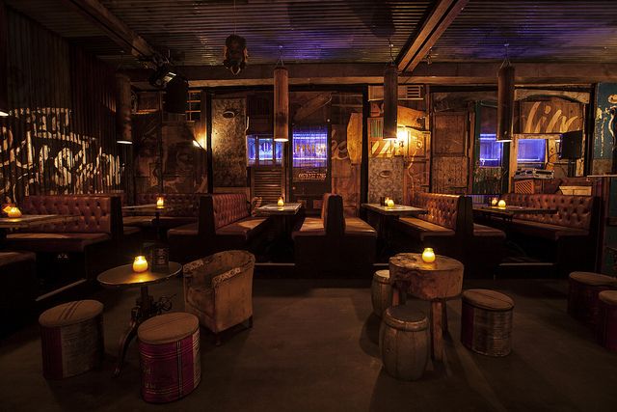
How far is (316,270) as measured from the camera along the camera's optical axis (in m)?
4.56

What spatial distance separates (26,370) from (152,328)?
1179mm

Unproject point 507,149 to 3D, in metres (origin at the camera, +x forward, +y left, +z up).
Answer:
(7.26, -4.68, 1.34)

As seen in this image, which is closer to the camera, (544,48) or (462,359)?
(462,359)

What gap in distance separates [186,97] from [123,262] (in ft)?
11.6

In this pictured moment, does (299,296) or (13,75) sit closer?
(299,296)

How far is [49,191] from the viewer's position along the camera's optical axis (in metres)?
5.37

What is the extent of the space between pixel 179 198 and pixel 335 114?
406 centimetres

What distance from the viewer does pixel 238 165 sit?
738cm

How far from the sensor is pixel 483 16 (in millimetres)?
4902

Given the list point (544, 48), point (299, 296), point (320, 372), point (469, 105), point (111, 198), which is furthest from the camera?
point (469, 105)

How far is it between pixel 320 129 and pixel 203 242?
13.1ft

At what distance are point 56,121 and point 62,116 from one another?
0.17 metres

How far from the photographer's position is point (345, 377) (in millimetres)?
2217

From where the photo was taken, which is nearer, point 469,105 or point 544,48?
point 544,48

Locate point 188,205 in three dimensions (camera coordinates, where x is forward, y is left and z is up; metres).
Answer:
(6.93, 2.69, 0.02)

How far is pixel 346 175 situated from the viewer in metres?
7.32

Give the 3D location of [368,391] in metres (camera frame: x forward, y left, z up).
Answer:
(2.07, -0.40, -1.24)

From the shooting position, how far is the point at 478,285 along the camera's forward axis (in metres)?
4.29

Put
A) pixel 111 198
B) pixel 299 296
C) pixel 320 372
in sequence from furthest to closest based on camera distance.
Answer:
pixel 111 198 → pixel 299 296 → pixel 320 372

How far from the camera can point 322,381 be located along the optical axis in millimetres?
2174

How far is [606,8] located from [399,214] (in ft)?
14.3

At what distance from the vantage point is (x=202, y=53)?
248 inches
